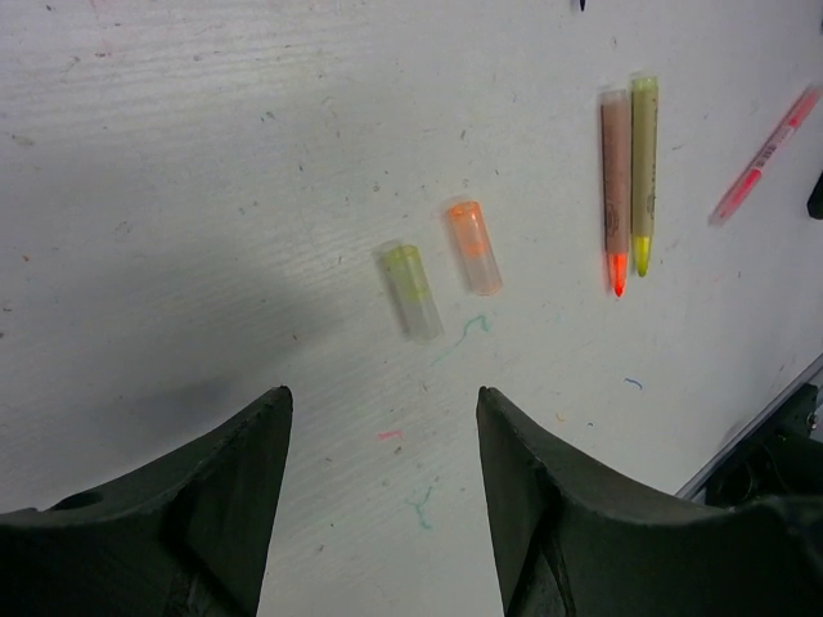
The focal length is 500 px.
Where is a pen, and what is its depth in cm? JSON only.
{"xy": [644, 86], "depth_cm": 24.8}
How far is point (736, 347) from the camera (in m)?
0.399
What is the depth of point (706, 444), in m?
0.413
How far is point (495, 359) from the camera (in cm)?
23.9
